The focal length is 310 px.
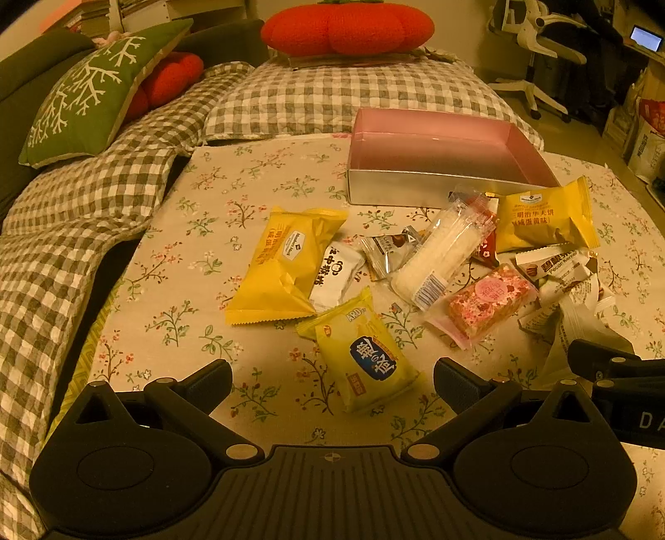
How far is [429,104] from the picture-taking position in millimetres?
422

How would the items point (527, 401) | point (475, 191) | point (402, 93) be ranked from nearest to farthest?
point (527, 401) < point (475, 191) < point (402, 93)

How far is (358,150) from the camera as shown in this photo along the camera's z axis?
407mm

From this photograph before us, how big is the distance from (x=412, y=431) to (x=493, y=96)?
1.814ft

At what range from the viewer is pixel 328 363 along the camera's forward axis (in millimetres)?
211

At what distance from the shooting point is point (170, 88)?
0.498 meters

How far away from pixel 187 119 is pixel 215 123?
0.246 ft

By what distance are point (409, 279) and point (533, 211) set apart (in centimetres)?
13.4

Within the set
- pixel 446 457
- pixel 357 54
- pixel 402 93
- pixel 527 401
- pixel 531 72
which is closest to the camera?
pixel 446 457

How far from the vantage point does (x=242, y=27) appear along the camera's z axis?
22.96 inches

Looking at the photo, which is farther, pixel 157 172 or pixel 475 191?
pixel 157 172

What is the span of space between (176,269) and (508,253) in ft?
1.130

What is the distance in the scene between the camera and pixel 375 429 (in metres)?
0.196

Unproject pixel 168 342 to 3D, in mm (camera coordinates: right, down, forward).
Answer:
(-148, 50, 246)

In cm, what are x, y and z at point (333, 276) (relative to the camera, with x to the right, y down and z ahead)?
(0.0, -0.8, 26.2)

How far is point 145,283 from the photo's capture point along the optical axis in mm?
289

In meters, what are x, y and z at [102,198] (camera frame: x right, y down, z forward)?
(-0.332, -0.127, 0.342)

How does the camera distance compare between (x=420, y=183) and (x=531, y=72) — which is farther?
(x=531, y=72)

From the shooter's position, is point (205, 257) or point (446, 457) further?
point (205, 257)

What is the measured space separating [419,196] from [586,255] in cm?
18.6

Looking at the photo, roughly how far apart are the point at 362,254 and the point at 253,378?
0.150m

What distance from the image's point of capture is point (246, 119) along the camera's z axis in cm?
44.1

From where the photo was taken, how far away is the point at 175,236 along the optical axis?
1.079ft
